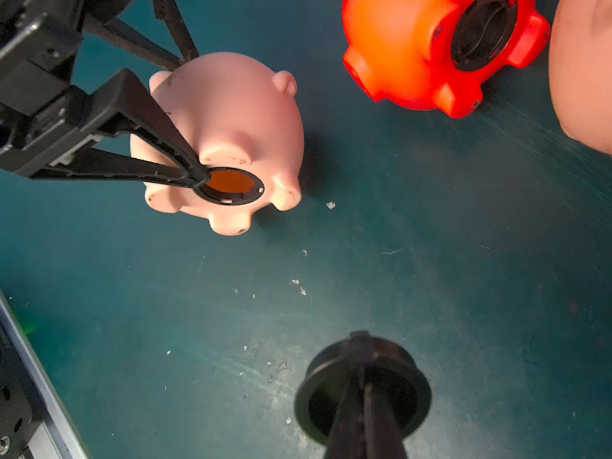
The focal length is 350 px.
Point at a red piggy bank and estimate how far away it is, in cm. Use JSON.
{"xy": [443, 19], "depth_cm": 17.6}
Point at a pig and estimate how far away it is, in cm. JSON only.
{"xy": [230, 105], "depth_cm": 20.9}
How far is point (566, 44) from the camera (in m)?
0.169
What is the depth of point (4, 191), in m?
0.416
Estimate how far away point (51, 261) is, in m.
0.353
